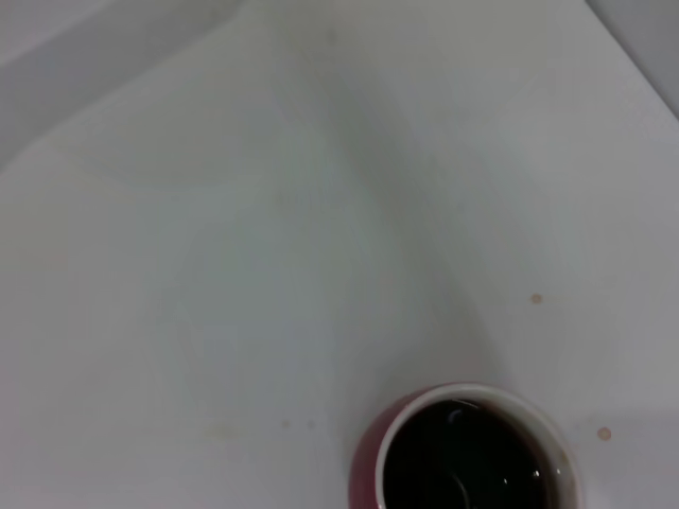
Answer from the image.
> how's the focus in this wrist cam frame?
It's soft and a bit blurry overall.
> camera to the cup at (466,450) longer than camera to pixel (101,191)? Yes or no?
no
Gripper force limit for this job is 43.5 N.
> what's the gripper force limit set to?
43.5 N
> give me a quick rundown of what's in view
A pinkish-red cup with a pale rim and dark liquid inside sits at the bottom edge, partly cut off. The rest is mostly a pale surface with soft shadows and a few small brownish spots. Grey areas show in the top corners.
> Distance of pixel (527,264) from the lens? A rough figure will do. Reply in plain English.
It's 37cm away.
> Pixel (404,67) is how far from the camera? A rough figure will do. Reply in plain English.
About 42cm from the camera.
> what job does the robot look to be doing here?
Unclear, possibly approaching a cup
